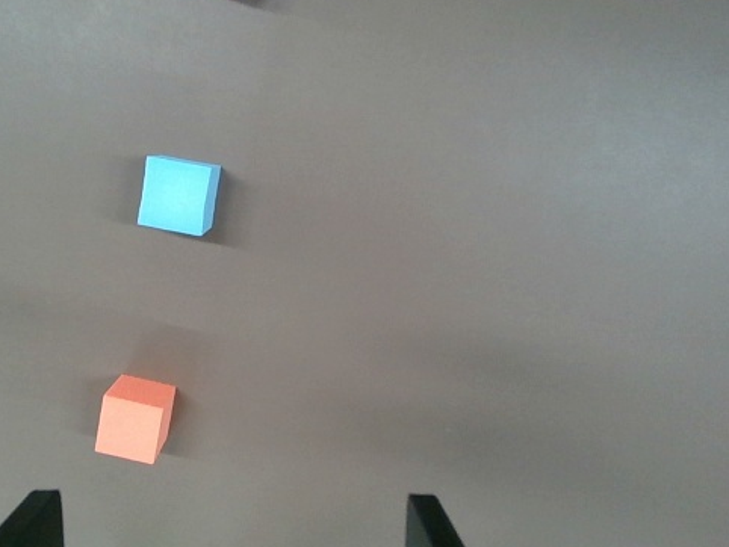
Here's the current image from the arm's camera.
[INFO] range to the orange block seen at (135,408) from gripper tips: 425 mm
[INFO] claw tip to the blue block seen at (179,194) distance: 387 mm
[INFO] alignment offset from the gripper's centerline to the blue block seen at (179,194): 73 mm left; 106 mm up
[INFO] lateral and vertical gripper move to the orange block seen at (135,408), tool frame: 125 mm left; 97 mm down
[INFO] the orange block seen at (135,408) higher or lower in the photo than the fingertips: higher
